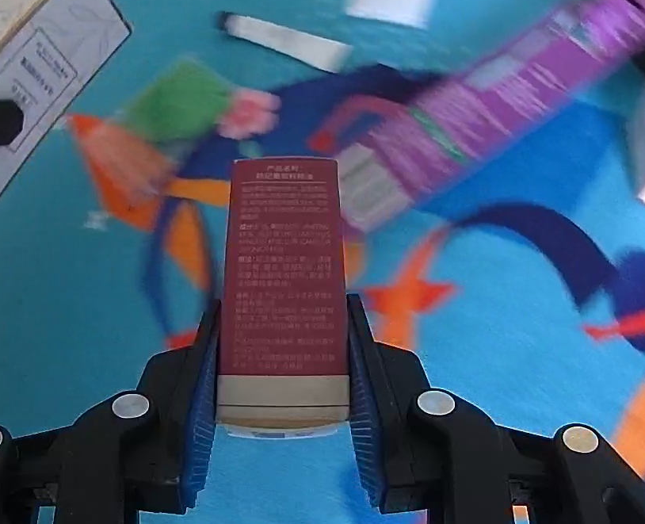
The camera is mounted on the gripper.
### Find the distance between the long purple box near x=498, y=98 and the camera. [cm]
Around 20.1 centimetres.

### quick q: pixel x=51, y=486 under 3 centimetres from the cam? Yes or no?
No.

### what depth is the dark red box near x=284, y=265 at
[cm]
Around 11.3 centimetres.

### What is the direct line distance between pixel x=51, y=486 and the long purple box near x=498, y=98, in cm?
Around 21.4 centimetres.

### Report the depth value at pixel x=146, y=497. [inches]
Around 2.6 inches.

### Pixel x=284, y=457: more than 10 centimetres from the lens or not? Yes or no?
Yes.

